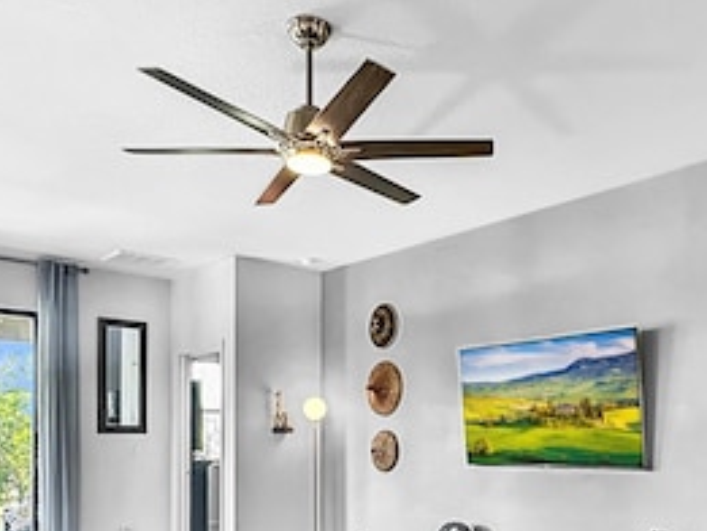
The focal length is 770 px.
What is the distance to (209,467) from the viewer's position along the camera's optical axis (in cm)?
734

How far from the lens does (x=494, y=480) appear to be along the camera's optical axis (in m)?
5.30

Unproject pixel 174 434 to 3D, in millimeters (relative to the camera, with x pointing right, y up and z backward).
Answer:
(-1662, -1652, -7467)

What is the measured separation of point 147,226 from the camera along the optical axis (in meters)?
5.97

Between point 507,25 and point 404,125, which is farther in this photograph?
point 404,125

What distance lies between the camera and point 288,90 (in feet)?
11.9

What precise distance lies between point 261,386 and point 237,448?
1.90 ft

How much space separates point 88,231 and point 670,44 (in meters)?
4.48

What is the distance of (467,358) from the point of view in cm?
548

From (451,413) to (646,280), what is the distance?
1917mm

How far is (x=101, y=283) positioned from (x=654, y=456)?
5.21 metres

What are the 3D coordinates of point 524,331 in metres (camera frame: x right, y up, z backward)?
(1.19, -0.47, -5.24)

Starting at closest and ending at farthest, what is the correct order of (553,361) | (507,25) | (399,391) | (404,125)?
(507,25) → (404,125) → (553,361) → (399,391)

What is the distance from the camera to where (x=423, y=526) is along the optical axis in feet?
19.1

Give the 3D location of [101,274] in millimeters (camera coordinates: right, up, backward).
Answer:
(-2220, -165, -7479)

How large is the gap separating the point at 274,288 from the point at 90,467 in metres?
2.29

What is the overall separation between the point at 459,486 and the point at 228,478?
200 cm

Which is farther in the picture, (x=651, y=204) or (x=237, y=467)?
(x=237, y=467)

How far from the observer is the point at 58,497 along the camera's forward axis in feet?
21.9

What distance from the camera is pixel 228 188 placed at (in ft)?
16.6

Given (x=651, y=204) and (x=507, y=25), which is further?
(x=651, y=204)

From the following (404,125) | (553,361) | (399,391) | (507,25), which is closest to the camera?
(507,25)

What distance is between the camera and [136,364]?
7.54m
